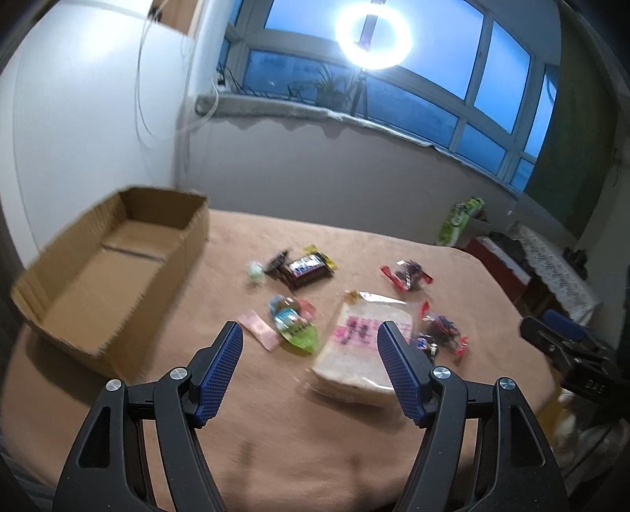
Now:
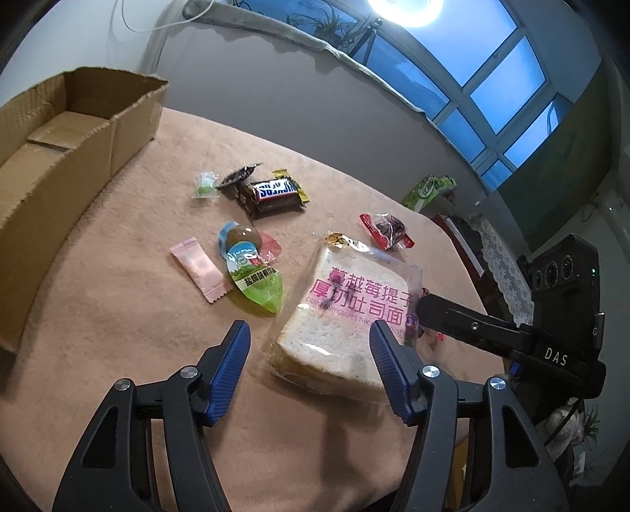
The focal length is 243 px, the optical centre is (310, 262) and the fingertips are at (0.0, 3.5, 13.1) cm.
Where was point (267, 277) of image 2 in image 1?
[305, 329]
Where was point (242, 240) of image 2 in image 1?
[285, 307]
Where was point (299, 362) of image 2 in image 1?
[326, 379]
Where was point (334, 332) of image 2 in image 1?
[351, 359]
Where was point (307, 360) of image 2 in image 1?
[332, 378]
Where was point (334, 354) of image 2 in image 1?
[352, 373]
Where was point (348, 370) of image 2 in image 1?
[363, 382]
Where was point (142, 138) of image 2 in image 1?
[200, 241]
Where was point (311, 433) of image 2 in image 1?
[341, 431]
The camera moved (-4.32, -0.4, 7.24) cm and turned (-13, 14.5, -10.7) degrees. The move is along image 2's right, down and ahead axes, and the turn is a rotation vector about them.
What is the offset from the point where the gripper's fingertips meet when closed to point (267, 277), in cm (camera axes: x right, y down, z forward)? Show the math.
In image 1: (305, 329)
Lens distortion: small
With the camera's turn undone = (305, 329) rotated by (13, -14.5, 10.7) degrees = (236, 266)
Parallax in x = 236 − 267 = -31 px
Pixels from centre = 236 − 310 = -74 px
Depth = (focal length × move right − pixels from centre × move ahead) / parallax = (243 × (-4.32) − (-74) × 7.24) / (-31) = (-1049.76 − (-535.76)) / (-31) = -514 / (-31) = 16.6 cm
Right of the camera = (x − centre x) × depth / focal length = (267 − 310) × 16.6 / 243 = -2.9 cm
Down from the camera = (y − centre y) × depth / focal length = (277 − 262) × 16.6 / 243 = 1.0 cm
Offset = (right, down, depth) − fingertips = (-2.9, 1.0, 16.6) − (0.0, 3.5, 13.1) = (-2.9, -2.5, 3.5) cm
If I closed now, would that point be between the fingertips? no
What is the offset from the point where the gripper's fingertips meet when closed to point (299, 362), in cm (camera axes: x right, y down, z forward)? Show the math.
In image 1: (326, 379)
Lens distortion: small
With the camera's turn undone = (326, 379) rotated by (13, -14.5, 10.7) degrees = (249, 314)
Parallax in x = 249 − 299 = -50 px
Pixels from centre = 249 − 310 = -61 px
Depth = (focal length × move right − pixels from centre × move ahead) / parallax = (243 × (-4.32) − (-61) × 7.24) / (-50) = (-1049.76 − (-441.64)) / (-50) = -608.12 / (-50) = 12.2 cm
Right of the camera ≈ -0.6 cm
Down from the camera ≈ 5.4 cm
Offset = (right, down, depth) − fingertips = (-0.6, 5.4, 12.2) − (0.0, 3.5, 13.1) = (-0.6, 1.9, -0.9) cm
If I closed now, would that point be between the fingertips? maybe
